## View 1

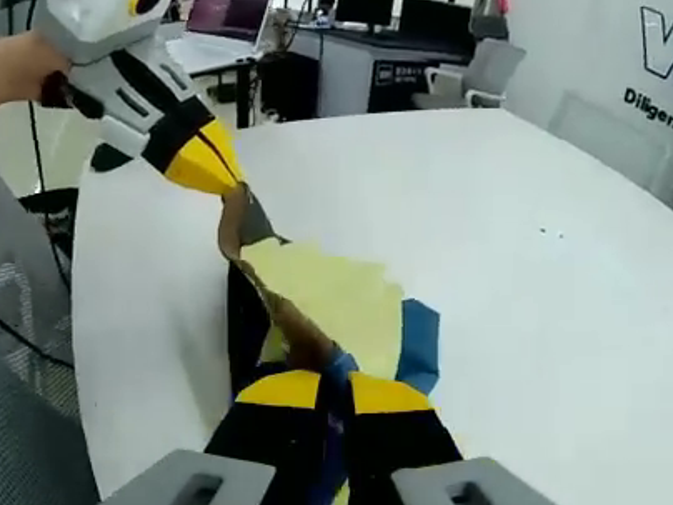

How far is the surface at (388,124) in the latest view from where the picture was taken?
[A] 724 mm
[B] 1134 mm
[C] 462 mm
A
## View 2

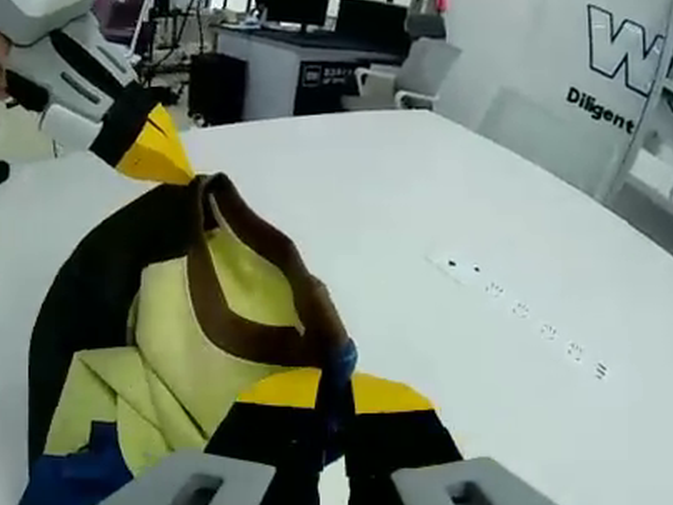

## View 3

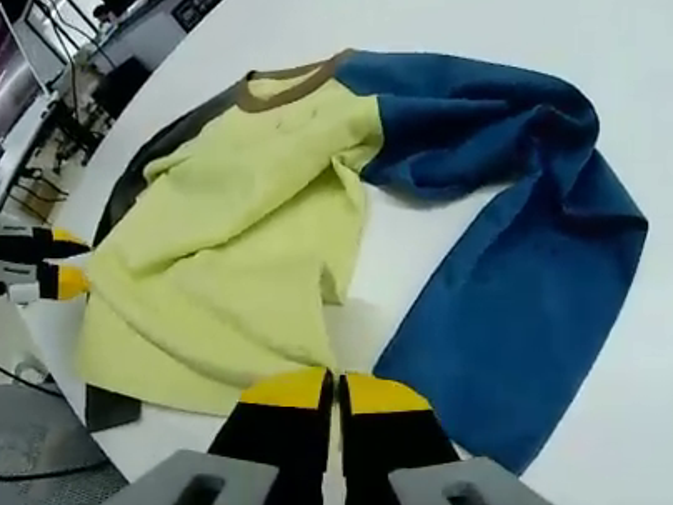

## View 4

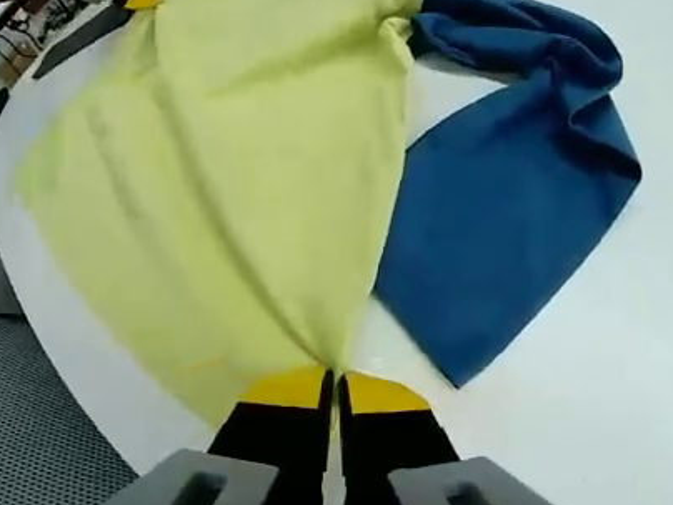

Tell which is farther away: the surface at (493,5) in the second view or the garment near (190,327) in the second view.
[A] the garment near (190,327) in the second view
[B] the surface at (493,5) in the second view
B
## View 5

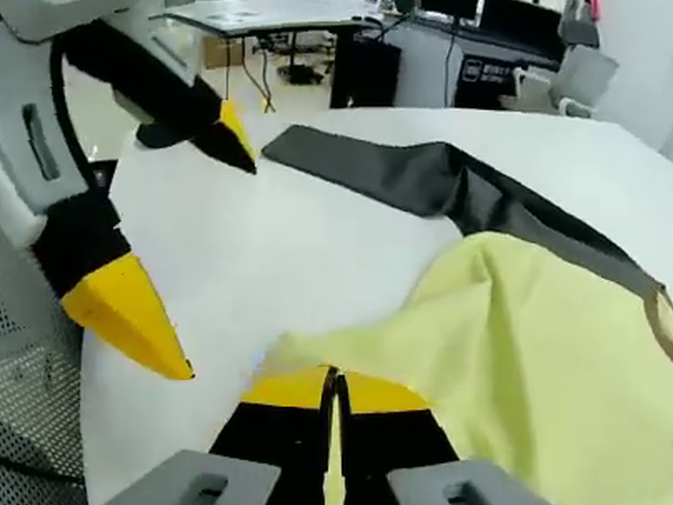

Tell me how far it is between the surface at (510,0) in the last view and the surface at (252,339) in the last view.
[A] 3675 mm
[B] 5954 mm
A
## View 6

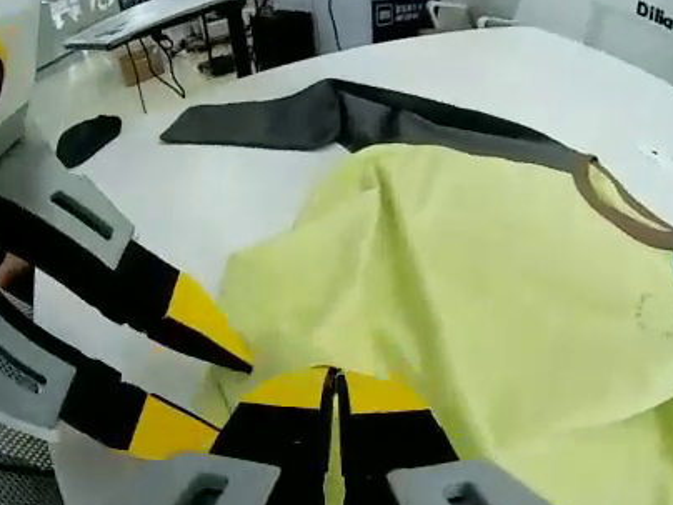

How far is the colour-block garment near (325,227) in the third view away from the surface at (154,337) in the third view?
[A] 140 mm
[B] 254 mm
A
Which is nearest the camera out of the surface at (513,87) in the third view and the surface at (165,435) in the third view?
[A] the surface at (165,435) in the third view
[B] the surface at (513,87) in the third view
B
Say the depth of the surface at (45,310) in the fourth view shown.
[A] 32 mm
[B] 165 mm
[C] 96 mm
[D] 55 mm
B
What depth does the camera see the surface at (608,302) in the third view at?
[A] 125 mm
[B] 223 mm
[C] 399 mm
A
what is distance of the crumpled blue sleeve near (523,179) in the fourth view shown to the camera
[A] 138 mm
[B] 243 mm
A
